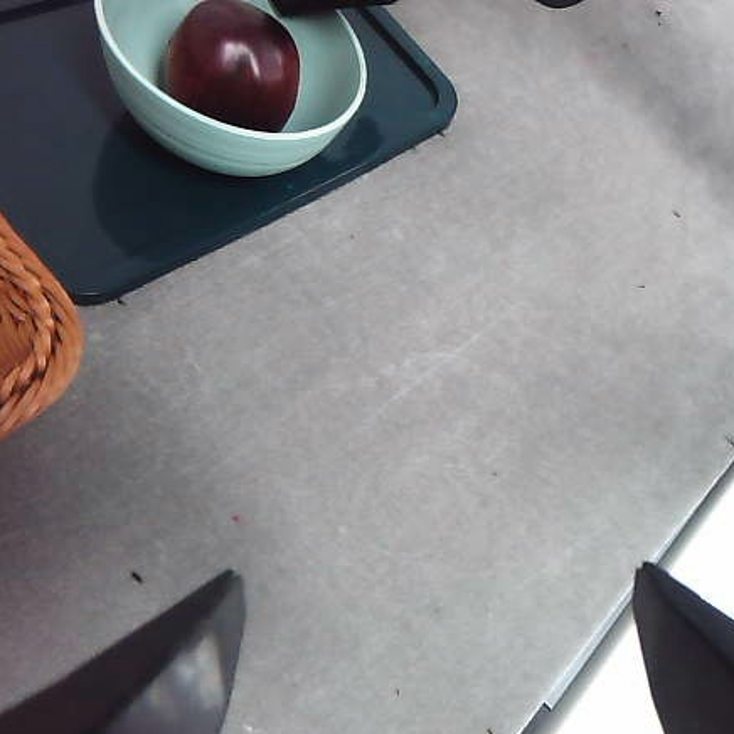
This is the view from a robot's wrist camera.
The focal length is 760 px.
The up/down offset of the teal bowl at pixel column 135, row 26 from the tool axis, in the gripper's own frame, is 0.111 metres up.
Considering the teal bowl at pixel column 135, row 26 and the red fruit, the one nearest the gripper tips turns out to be the red fruit.
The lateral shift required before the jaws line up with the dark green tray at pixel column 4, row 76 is 0.205 metres to the left.
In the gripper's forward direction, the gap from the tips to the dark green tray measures 0.284 metres.
